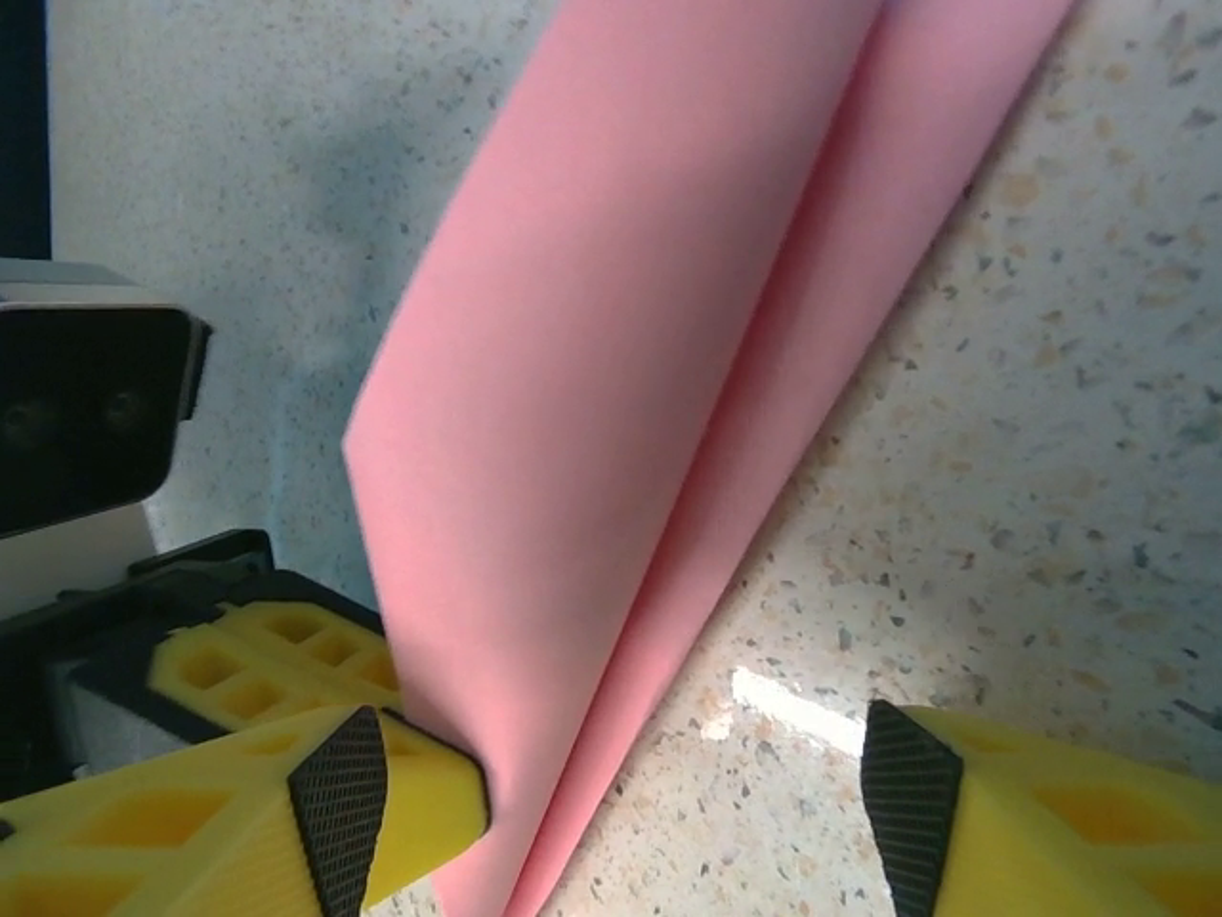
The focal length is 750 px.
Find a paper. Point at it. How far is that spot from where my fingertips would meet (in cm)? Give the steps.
Where the fingertips would meet: at (624, 744), depth ~ 9.3 cm
Paper: at (569, 333), depth ~ 9.7 cm
Forward = object depth - fingertip depth = 9.7 - 9.3 = 0.4 cm
Right of the fingertips ~ -0.7 cm
Down from the fingertips ~ -5.2 cm
Total distance = sqrt(forward**2 + right**2 + down**2) = sqrt(0.4**2 + (-0.7)**2 + (-5.2)**2) = 5.3 cm
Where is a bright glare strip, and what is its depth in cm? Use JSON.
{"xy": [757, 692], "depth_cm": 12.0}
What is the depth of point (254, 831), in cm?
6.3
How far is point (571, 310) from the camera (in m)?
0.10
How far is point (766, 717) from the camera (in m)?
0.12
